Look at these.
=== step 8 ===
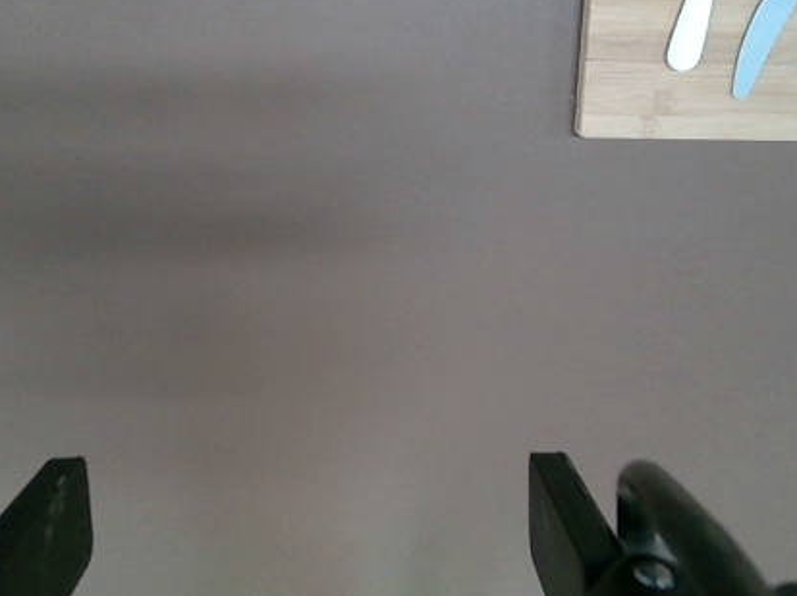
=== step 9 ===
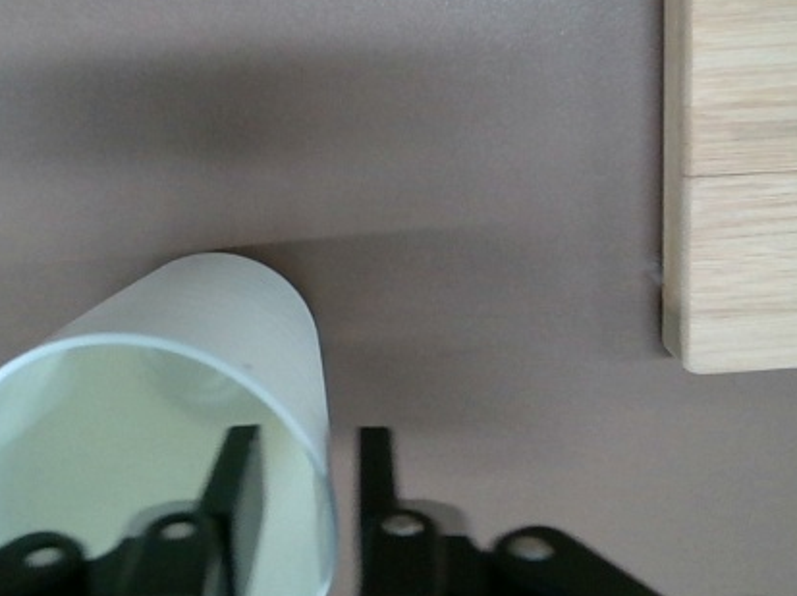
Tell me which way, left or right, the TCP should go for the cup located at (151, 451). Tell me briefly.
The cup located at (151, 451)? left.
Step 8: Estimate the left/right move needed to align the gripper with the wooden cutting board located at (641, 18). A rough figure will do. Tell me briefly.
Estimate: 21 cm right.
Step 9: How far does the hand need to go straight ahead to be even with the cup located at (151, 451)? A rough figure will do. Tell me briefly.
Estimated 3 cm.
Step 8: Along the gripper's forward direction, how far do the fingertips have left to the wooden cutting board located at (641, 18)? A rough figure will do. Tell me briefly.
The wooden cutting board located at (641, 18) is 37 cm ahead.
